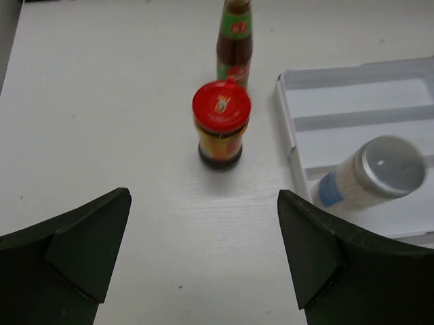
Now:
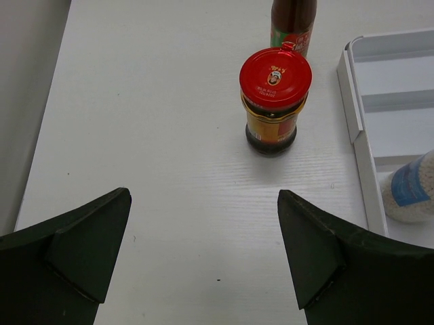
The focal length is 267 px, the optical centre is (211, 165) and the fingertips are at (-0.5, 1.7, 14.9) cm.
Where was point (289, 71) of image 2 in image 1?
[233, 100]
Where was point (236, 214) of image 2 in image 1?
[193, 225]
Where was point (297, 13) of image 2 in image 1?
[237, 50]
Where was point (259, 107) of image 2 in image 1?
[210, 130]
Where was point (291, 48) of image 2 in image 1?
[234, 80]
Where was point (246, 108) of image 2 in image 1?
[199, 131]
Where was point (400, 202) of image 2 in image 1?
[325, 204]
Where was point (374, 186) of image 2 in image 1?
[306, 192]
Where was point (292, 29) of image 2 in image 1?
[234, 62]
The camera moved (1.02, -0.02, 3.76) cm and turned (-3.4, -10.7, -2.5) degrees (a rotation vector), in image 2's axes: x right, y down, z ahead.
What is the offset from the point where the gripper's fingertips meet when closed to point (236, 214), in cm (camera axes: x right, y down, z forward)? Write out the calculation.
Match in image 1: (193, 225)
Lens distortion: small
Corrected for the turn = (193, 225) rotated by (3.4, 10.7, 2.5) degrees = (241, 209)
Disparity in x = 241 − 236 = 5 px, too small to triangulate
Depth ≈ 34.3 cm
Right of the camera = (x − centre x) × depth ÷ focal length = (236 − 211) × 34.3 ÷ 267 = 3.2 cm
Down from the camera = (y − centre y) × depth ÷ focal length = (214 − 165) × 34.3 ÷ 267 = 6.3 cm
From the fingertips = (right, down, depth) − fingertips = (3.2, 6.3, 34.3) − (-0.5, 1.7, 14.9) = (3.7, 4.6, 19.4) cm
Would closing now pinch that exact spot? no
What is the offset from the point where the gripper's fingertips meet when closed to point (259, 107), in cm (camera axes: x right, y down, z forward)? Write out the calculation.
Match in image 1: (210, 130)
Lens distortion: small
Corrected for the turn = (210, 130) rotated by (3.4, 10.7, 2.5) degrees = (263, 114)
Disparity in y = 114 − 107 = 7 px, too small to triangulate
Depth ≈ 24.6 cm
Right of the camera = (x − centre x) × depth ÷ focal length = (259 − 211) × 24.6 ÷ 267 = 4.4 cm
Down from the camera = (y − centre y) × depth ÷ focal length = (107 − 165) × 24.6 ÷ 267 = -5.3 cm
From the fingertips = (right, down, depth) − fingertips = (4.4, -5.3, 24.6) − (-0.5, 1.7, 14.9) = (4.9, -7.0, 9.7) cm
Would closing now pinch that exact spot? no
